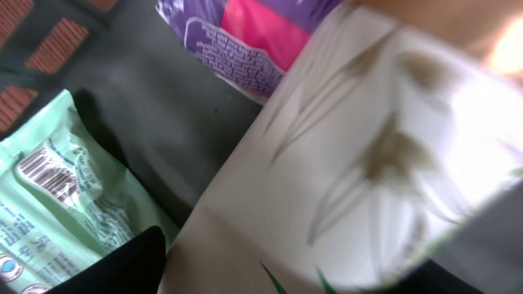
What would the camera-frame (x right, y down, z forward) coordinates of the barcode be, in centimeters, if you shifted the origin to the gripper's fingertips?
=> (-9.1, -2.3, 1.7)
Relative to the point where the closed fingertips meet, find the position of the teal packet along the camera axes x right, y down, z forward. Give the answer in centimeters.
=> (-7.8, -0.8, 1.8)
